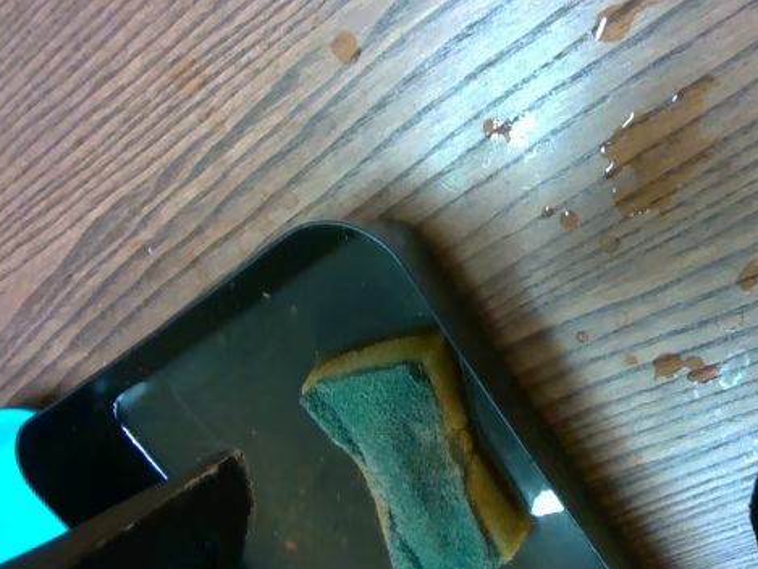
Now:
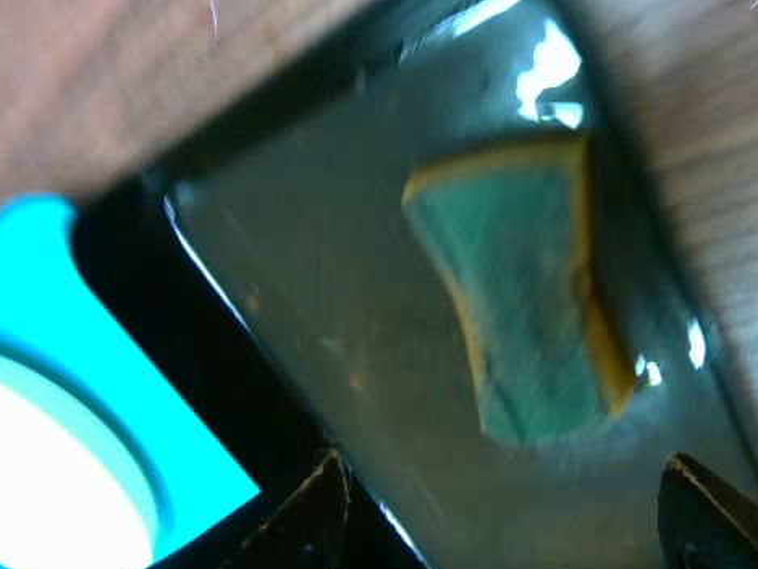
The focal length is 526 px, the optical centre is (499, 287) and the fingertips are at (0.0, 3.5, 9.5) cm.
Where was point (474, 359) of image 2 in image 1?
[382, 519]
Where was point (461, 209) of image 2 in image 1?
[347, 397]
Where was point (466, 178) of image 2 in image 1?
[347, 372]
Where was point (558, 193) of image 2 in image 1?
[419, 380]
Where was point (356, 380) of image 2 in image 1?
[291, 541]
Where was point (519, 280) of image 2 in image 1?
[401, 450]
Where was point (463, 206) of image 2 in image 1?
[348, 394]
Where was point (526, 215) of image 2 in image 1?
[398, 399]
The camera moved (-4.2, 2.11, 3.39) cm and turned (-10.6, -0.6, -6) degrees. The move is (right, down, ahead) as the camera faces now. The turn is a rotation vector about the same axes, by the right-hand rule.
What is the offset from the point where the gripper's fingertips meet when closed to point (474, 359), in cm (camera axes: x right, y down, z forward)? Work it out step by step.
Match in image 1: (382, 519)
Lens distortion: small
Without the rotation = (382, 519) rotated by (10.6, 0.6, 6) degrees = (377, 398)
Parallax in x = 377 - 474 = -97 px
Pixels from centre = 377 - 499 = -122 px
Depth = (focal length · move right - pixels from centre · move ahead) / parallax = (526 · (-4.2) - (-122) · 3.39) / (-97) = (-2209.2 - (-413.58)) / (-97) = -1795.62 / (-97) = 18.5 cm
Right of the camera = (x - centre x) · depth / focal length = (474 - 499) · 18.5 / 526 = -0.9 cm
Down from the camera = (y - centre y) · depth / focal length = (359 - 287) · 18.5 / 526 = 2.5 cm
From the fingertips = (right, down, depth) - fingertips = (-0.9, 2.5, 18.5) - (0.0, 3.5, 9.5) = (-0.9, -1.0, 9.0) cm
Is that point where the fingertips would close? no
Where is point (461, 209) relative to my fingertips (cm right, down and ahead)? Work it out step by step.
Match in image 1: (347, 397)
Lens distortion: small
Without the rotation = (347, 397) rotated by (10.6, 0.6, 6) degrees = (350, 282)
Parallax in x = 350 - 461 = -111 px
Pixels from centre = 350 - 499 = -149 px
Depth = (focal length · move right - pixels from centre · move ahead) / parallax = (526 · (-4.2) - (-149) · 3.39) / (-111) = (-2209.2 - (-505.11)) / (-111) = -1704.09 / (-111) = 15.4 cm
Right of the camera = (x - centre x) · depth / focal length = (461 - 499) · 15.4 / 526 = -1.1 cm
Down from the camera = (y - centre y) · depth / focal length = (209 - 287) · 15.4 / 526 = -2.3 cm
From the fingertips = (right, down, depth) - fingertips = (-1.1, -2.3, 15.4) - (0.0, 3.5, 9.5) = (-1.1, -5.8, 5.9) cm
Is that point where the fingertips would close? no
